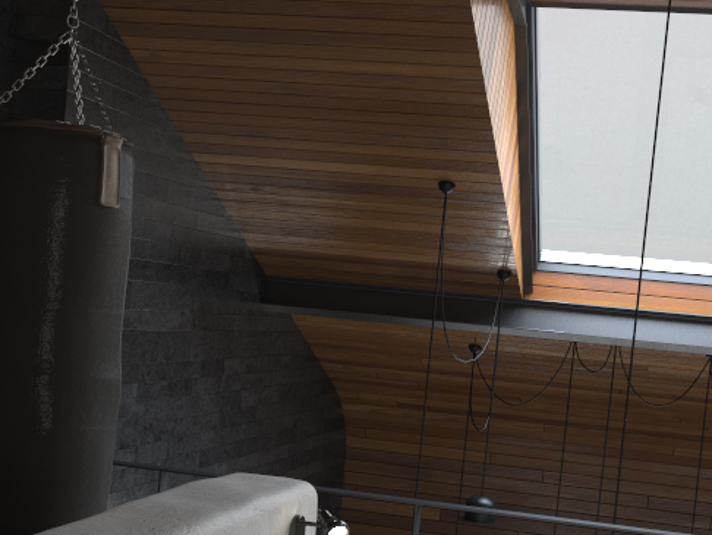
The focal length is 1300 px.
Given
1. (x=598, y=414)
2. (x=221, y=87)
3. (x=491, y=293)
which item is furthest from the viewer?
(x=598, y=414)

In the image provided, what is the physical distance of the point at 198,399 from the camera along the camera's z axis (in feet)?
20.1

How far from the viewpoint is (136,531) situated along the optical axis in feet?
7.55

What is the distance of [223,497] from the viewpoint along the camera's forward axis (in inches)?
108

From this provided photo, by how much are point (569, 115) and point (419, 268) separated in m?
1.09

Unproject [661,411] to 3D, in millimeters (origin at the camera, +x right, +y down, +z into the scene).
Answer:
(1871, 878, 7890)

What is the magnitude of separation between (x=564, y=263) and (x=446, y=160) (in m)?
1.49

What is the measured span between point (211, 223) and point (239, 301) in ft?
2.00

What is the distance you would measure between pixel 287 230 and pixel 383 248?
1.56ft

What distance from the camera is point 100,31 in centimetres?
486

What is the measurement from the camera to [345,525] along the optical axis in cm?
290

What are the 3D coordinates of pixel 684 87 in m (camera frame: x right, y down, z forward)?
(1.45, -0.79, 5.79)

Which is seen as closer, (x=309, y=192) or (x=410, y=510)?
(x=309, y=192)

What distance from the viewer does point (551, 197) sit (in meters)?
6.46

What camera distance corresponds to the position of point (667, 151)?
20.0 ft

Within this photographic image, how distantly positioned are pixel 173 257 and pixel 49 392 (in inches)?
90.5

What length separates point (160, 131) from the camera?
5459 millimetres

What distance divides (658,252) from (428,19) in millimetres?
2504

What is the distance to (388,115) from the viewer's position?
520 centimetres

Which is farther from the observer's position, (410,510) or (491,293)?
(410,510)

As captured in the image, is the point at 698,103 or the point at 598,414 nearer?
the point at 698,103

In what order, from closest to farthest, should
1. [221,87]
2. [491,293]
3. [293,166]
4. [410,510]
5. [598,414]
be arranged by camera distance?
[221,87]
[293,166]
[491,293]
[598,414]
[410,510]

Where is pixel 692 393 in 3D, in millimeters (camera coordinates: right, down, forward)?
(1958, 733, 7507)
